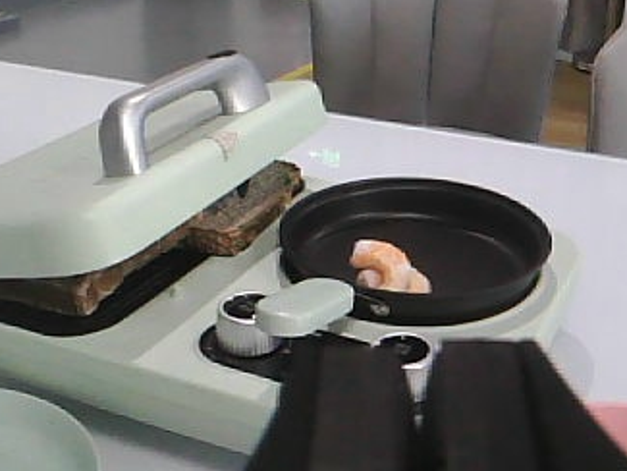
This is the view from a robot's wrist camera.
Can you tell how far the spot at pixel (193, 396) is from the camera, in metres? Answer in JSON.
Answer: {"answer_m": 0.465}
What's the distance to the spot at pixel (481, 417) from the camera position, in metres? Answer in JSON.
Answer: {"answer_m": 0.094}
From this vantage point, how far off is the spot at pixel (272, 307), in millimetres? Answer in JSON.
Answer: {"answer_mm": 440}
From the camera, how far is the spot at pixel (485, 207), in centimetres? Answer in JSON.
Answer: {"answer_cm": 61.6}
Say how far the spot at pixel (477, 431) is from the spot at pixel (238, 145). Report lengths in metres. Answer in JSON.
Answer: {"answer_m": 0.474}
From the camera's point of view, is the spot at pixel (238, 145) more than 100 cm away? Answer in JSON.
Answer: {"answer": false}
